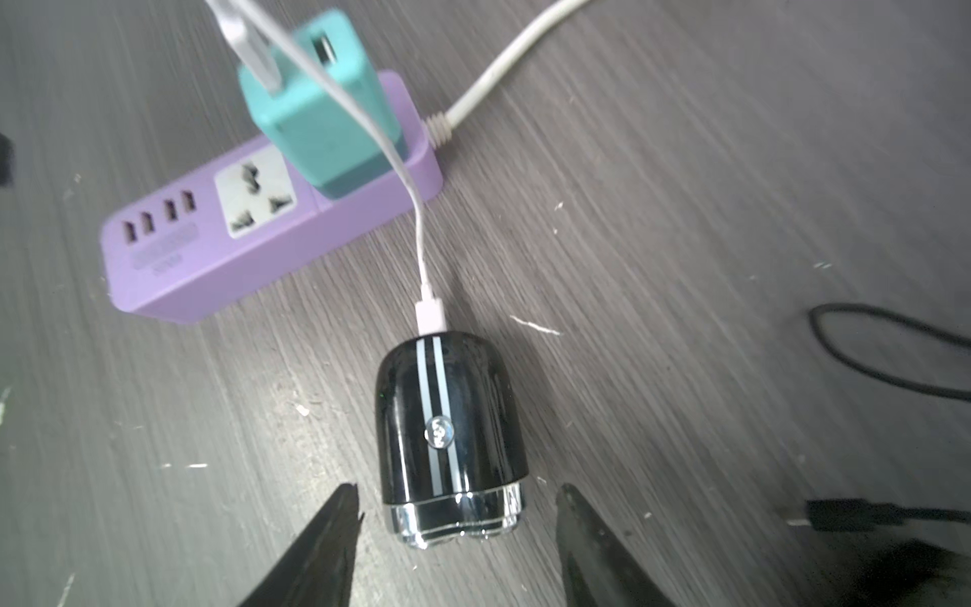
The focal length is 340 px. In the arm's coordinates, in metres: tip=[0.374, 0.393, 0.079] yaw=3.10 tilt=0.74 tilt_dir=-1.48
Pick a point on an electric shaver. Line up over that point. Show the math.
Electric shaver: at (451, 426)
Spot straight below the gripper: (479, 483)
Offset right in the picture: about -0.010 m
Offset up in the picture: about 0.018 m
Picture right, in the arm's axes = (cos(yaw), sin(yaw)) = (cos(3.10), sin(3.10)) = (-0.999, 0.042)
Picture up, in the arm's axes = (-sin(yaw), cos(yaw)) = (-0.042, -0.999)
Move = offset right * picture right + offset up * picture up = -0.010 * (-0.999, 0.042) + 0.018 * (-0.042, -0.999) = (0.009, -0.018) m
New position = tip + move = (0.374, 0.393) + (0.009, -0.018) = (0.383, 0.375) m
Length of the move = sqrt(0.009^2 + (-0.018)^2) = 0.02012 m
Lined up already (within 0.02 m)? 0.02012 >= 0.02, so no
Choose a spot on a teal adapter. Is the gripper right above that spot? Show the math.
Teal adapter: at (320, 116)
Spot straight below the gripper: (479, 483)
Offset right in the picture: about -0.048 m
Offset up in the picture: about 0.107 m
Picture right, in the arm's axes = (cos(yaw), sin(yaw)) = (cos(3.10), sin(3.10)) = (-0.999, 0.042)
Picture up, in the arm's axes = (-sin(yaw), cos(yaw)) = (-0.042, -0.999)
Move = offset right * picture right + offset up * picture up = -0.048 * (-0.999, 0.042) + 0.107 * (-0.042, -0.999) = (0.043, -0.109) m
New position = tip + move = (0.374, 0.393) + (0.043, -0.109) = (0.417, 0.284) m
Length of the move = sqrt(0.043^2 + (-0.109)^2) = 0.117 m
Lined up (within 0.02 m)? 0.117 >= 0.02, so no
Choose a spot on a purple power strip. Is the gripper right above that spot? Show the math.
Purple power strip: at (252, 247)
Spot straight below the gripper: (479, 483)
Offset right in the picture: about -0.101 m
Offset up in the picture: about 0.085 m
Picture right, in the arm's axes = (cos(yaw), sin(yaw)) = (cos(3.10), sin(3.10)) = (-0.999, 0.042)
Picture up, in the arm's axes = (-sin(yaw), cos(yaw)) = (-0.042, -0.999)
Move = offset right * picture right + offset up * picture up = -0.101 * (-0.999, 0.042) + 0.085 * (-0.042, -0.999) = (0.097, -0.089) m
New position = tip + move = (0.374, 0.393) + (0.097, -0.089) = (0.471, 0.304) m
Length of the move = sqrt(0.097^2 + (-0.089)^2) = 0.132 m
Lined up (within 0.02 m)? 0.132 >= 0.02, so no
